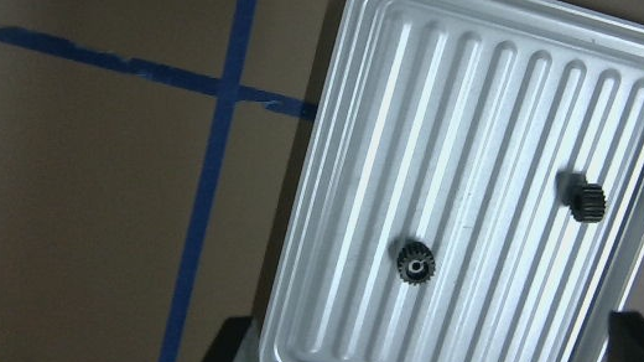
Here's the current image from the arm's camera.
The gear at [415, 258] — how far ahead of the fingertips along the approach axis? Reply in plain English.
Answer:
Counting only the direction the gripper points, the gear at [415, 258] is ahead of the jaw tips by 15.9cm.
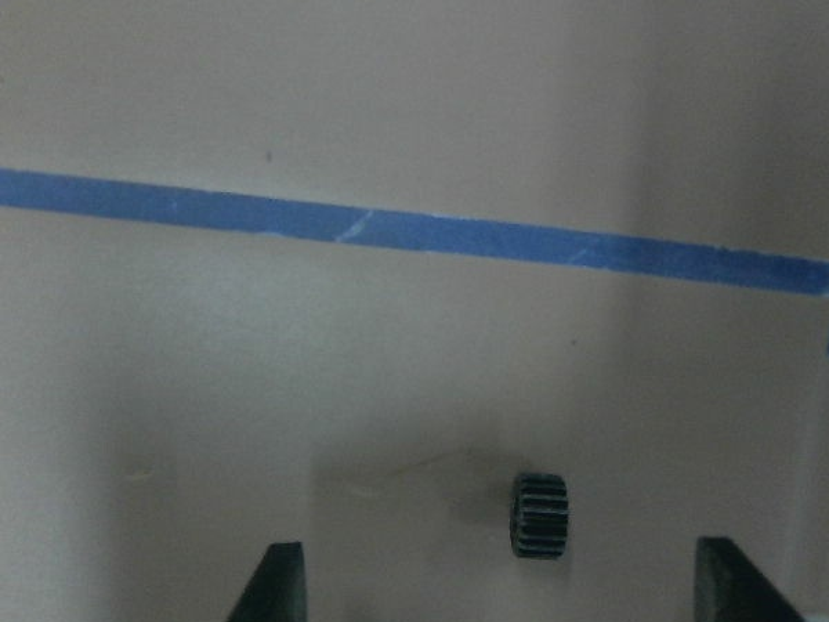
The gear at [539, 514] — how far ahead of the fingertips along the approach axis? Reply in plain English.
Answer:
Counting only the direction the gripper points, the gear at [539, 514] is ahead of the jaw tips by 0.9cm.
